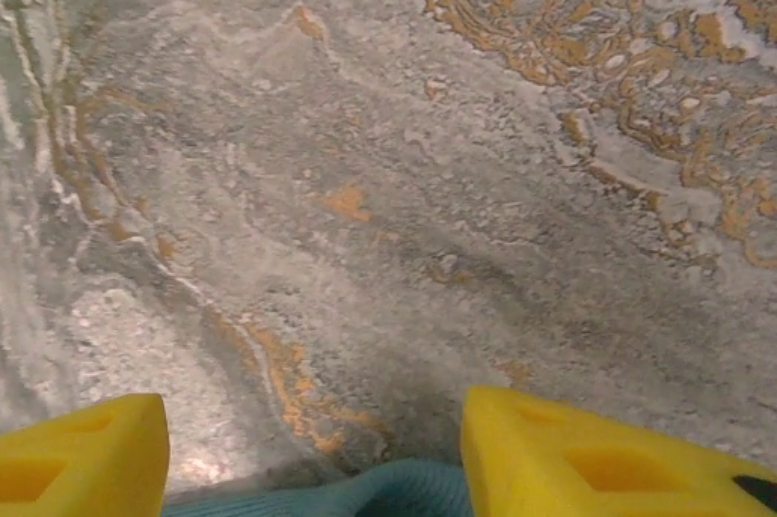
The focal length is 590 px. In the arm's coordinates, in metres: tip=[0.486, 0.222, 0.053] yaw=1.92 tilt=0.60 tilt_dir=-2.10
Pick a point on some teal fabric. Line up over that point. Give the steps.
Teal fabric: at (408, 507)
Spot straight below the gripper: (376, 365)
Gap right in the image ≈ 0.007 m
Gap up in the image ≈ -0.026 m
Image right, in the arm's axes = (cos(yaw), sin(yaw)) = (cos(1.92), sin(1.92)) = (-0.342, 0.940)
Image up, in the arm's axes = (-sin(yaw), cos(yaw)) = (-0.940, -0.342)
Move = gap right × image right + gap up × image up = 0.007 × (-0.342, 0.940) + (-0.026) × (-0.940, -0.342) = (0.022, 0.015) m
Goal = tip + move = (0.486, 0.222) + (0.022, 0.015) = (0.508, 0.237) m
Distance to move = √(0.022² + 0.015²) = 0.027 m
Lined up already (within 0.02 m)? 0.027 ≥ 0.02, so no
